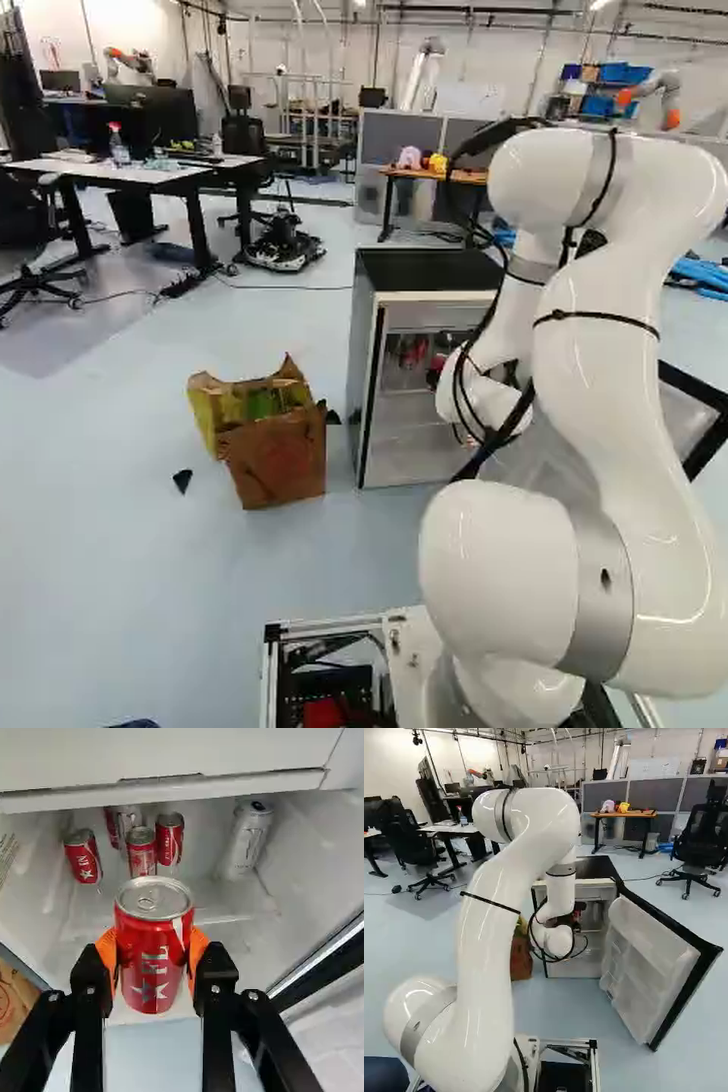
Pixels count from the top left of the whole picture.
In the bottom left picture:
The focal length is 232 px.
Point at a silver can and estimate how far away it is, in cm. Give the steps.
Position in the image: (248, 838)
Opposite edges: (234, 880), (258, 800)
Size in pixels = √((258 - 234)² + (880 - 800)²) = 84 px
Physical size ≈ 15.7 cm
Depth = focal length · physical size / size in pixels = 232 · 15.7 / 84 = 43.4 cm
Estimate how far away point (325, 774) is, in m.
0.233
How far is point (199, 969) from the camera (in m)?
0.139
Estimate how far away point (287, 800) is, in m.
0.361
